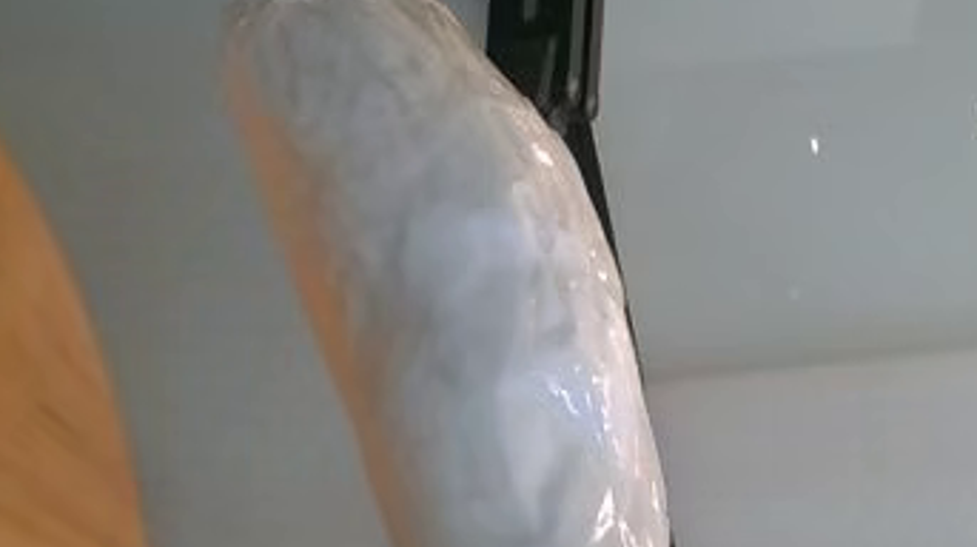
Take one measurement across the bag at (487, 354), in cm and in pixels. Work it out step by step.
Physical span ≈ 3.8 cm
Opposite edges: (345, 404), (624, 306)
Span in pixels = sqrt((624 - 345)^2 + (404 - 306)^2) = 296 px
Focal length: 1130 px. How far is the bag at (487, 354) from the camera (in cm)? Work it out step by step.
Depth = focal length * physical span / span in pixels = 1130 * 3.8 / 296 = 14.5 cm
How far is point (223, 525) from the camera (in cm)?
74.6
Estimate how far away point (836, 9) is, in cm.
106.2
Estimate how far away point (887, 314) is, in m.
0.793
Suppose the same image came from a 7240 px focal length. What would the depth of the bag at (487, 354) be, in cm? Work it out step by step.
Depth = focal length * physical span / span in pixels = 7240 * 3.8 / 296 = 92.9 cm
